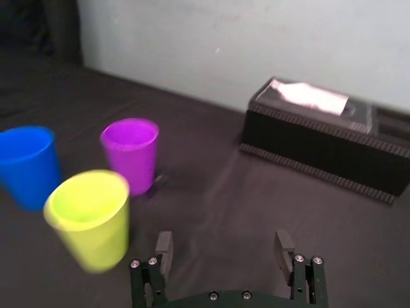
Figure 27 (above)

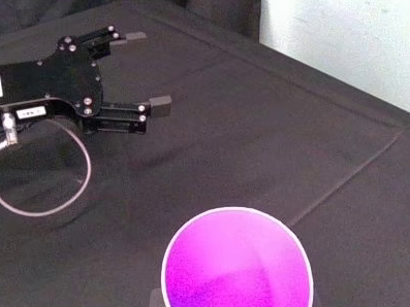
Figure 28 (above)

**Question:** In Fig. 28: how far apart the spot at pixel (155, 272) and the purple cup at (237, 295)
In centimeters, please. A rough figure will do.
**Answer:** The direct distance between the spot at pixel (155, 272) and the purple cup at (237, 295) works out to 15 cm.

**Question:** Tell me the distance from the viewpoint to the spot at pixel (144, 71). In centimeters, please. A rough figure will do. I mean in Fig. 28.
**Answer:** The camera is separated from the spot at pixel (144, 71) by 59 cm.

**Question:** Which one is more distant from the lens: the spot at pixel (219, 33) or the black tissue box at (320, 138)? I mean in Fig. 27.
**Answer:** Of the pair the spot at pixel (219, 33) and the black tissue box at (320, 138), the one farther out is the spot at pixel (219, 33).

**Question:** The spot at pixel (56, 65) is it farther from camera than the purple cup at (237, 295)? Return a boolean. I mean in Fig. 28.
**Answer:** True

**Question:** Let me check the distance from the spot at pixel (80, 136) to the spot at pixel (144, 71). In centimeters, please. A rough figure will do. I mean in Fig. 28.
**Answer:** A straight line from the spot at pixel (80, 136) to the spot at pixel (144, 71) would be 16 cm long.

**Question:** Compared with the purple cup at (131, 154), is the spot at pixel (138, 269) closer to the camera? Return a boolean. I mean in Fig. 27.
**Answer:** True

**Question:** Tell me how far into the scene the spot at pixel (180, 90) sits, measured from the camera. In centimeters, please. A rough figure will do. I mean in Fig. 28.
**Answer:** The spot at pixel (180, 90) appears at a camera distance of 55 cm.

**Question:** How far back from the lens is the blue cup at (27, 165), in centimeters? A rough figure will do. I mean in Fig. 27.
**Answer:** The image puts the blue cup at (27, 165) at a depth of 26 cm.

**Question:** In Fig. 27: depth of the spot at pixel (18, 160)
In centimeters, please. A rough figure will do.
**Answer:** The spot at pixel (18, 160) sits 25 cm from the camera.

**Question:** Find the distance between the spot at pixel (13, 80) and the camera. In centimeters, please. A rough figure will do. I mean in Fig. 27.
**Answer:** From where the picture was taken, the spot at pixel (13, 80) is about 58 cm away.

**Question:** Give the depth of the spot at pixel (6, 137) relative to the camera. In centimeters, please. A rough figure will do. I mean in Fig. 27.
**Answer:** The distance from the camera to the spot at pixel (6, 137) comes out to 28 cm.

